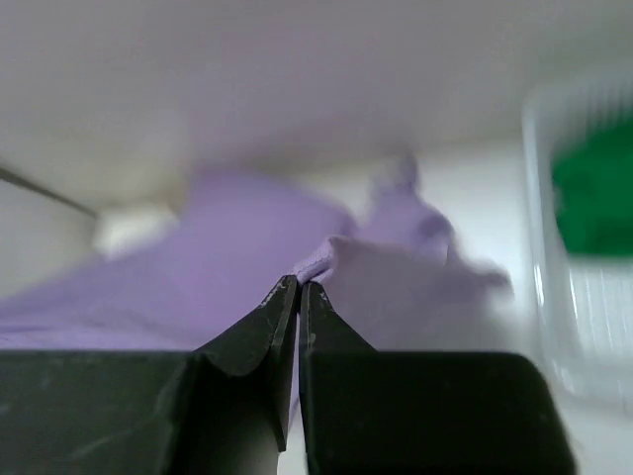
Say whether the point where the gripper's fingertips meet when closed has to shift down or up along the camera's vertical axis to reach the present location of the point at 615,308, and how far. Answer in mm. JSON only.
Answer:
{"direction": "down", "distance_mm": 60}

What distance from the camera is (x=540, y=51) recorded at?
436mm

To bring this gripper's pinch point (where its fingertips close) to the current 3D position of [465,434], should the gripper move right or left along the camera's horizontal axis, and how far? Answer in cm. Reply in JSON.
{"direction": "right", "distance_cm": 1.8}

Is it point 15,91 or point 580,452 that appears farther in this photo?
point 15,91

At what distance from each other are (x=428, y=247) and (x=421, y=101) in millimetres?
201

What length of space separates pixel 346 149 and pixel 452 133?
0.17 m

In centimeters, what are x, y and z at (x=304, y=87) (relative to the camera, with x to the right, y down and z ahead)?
(-1.6, -20.2, 50.1)

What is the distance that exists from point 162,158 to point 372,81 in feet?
1.31

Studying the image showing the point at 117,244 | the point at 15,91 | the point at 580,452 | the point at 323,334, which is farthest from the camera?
the point at 117,244

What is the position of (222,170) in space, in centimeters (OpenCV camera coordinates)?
(-17.7, -13.6, 72.4)

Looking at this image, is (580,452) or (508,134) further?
(508,134)

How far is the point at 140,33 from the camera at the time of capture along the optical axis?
16.55 inches

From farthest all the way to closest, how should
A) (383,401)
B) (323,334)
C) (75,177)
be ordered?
(75,177) > (323,334) > (383,401)

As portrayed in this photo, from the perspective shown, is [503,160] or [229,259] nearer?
[503,160]

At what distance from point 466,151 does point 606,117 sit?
17.2 centimetres

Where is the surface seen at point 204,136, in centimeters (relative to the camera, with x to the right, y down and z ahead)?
(-17.8, -17.0, 61.2)

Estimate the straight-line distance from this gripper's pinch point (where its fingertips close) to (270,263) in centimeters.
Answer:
46.1

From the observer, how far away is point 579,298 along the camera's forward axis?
0.47m

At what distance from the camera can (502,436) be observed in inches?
1.20

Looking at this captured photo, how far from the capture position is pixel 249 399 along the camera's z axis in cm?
4.9

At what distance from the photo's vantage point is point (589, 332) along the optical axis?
1.494ft

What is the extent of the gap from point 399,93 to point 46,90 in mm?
471

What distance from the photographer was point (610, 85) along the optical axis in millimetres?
448

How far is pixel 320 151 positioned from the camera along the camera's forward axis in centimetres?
65.4

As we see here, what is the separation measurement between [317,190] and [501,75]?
32.9 centimetres

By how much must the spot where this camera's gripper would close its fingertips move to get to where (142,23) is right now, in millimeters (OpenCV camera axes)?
(-179, -251, 258)

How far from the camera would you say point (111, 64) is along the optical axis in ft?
1.53
